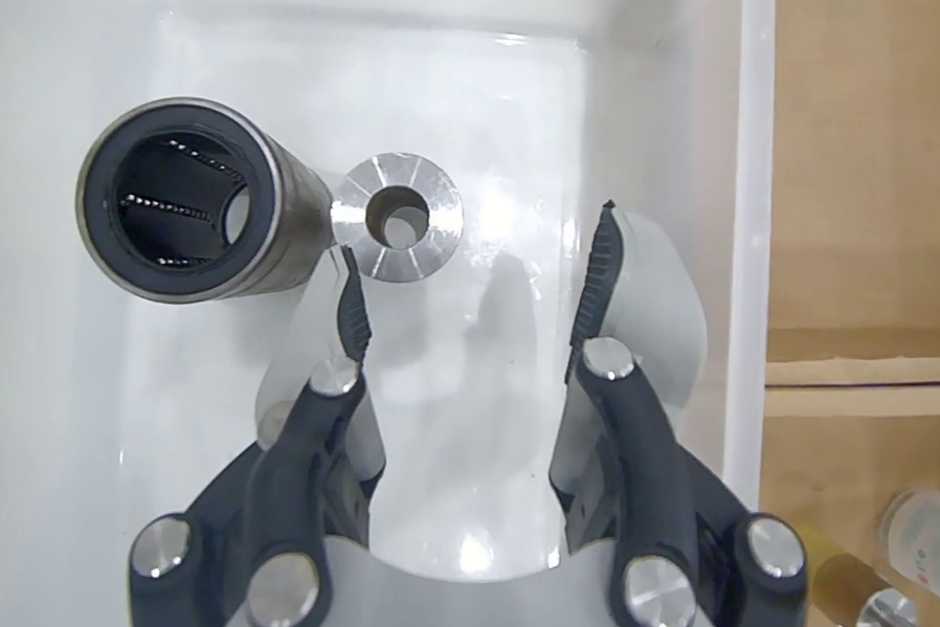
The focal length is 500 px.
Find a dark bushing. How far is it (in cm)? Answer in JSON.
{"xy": [192, 205], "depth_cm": 16.1}
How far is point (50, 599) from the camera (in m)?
0.153
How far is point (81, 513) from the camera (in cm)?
17.1
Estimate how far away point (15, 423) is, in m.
0.141
